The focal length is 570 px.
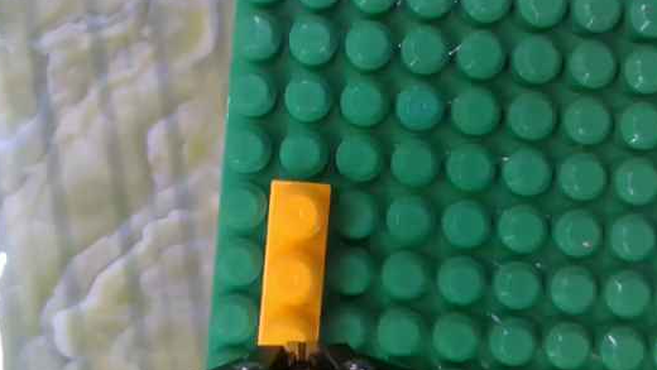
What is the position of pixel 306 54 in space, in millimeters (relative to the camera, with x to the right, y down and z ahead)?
(-12, -72, 317)

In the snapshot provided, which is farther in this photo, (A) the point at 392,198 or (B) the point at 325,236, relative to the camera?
(A) the point at 392,198

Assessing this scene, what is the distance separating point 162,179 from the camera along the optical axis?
14.80 inches

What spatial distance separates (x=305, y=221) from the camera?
0.936ft

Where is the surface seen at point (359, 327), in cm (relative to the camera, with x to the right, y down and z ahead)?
(1.7, 7.8, 31.3)

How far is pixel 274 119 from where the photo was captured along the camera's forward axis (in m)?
0.323

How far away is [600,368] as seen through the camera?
32.4 centimetres

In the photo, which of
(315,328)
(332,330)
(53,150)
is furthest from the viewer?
(53,150)

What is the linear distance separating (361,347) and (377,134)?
0.119 m

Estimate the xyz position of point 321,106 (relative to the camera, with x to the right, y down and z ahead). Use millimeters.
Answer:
(-4, -43, 316)

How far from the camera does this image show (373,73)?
12.75 inches

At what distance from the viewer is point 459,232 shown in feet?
1.050

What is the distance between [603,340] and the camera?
0.323 metres

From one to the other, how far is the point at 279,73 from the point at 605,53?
184 millimetres

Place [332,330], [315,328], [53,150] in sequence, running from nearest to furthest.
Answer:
[315,328] < [332,330] < [53,150]

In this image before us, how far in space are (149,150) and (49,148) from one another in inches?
2.54

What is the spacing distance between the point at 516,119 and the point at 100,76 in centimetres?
26.3

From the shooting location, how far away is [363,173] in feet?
1.040

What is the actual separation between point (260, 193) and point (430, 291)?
0.110 metres

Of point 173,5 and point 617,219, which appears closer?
point 617,219

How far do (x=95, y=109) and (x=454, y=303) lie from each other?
258mm

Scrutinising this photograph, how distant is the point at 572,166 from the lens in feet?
1.072
